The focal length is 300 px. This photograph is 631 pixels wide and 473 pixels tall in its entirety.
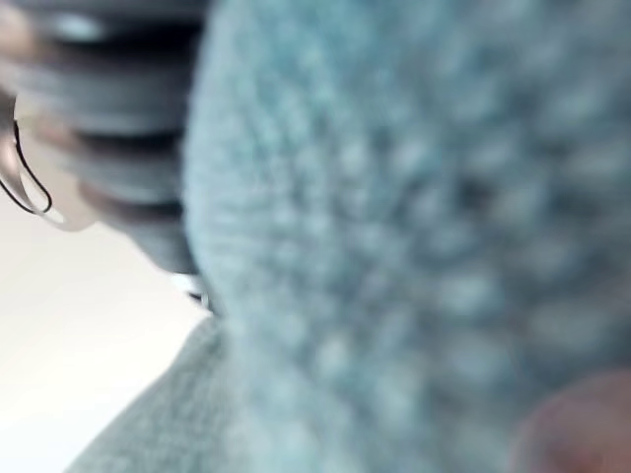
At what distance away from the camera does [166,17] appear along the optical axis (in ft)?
0.145

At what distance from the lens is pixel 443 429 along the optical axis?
0.101 ft

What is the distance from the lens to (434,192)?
1.47 inches

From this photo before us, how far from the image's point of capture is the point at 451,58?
0.038 m

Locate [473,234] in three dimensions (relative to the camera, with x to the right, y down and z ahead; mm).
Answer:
(20, -2, 35)

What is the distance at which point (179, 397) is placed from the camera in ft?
0.155

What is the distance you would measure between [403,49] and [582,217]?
0.143 feet

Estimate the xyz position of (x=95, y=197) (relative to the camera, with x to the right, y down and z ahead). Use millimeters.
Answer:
(-48, -11, 66)

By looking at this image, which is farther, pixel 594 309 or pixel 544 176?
pixel 544 176

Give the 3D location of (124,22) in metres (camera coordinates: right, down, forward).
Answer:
(-0.031, -0.038, 0.048)

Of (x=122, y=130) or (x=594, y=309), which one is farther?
(x=122, y=130)

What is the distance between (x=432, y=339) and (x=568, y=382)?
1.3cm

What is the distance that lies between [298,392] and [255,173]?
0.035m

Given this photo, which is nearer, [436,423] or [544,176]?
[436,423]

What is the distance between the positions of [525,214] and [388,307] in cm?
2.0

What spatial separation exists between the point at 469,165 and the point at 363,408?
0.115 feet

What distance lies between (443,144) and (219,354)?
0.045 meters

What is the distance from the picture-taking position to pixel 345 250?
46mm

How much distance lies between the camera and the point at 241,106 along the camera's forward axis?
4.6cm

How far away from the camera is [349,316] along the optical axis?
0.147ft

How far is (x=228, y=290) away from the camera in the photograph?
5.0 centimetres
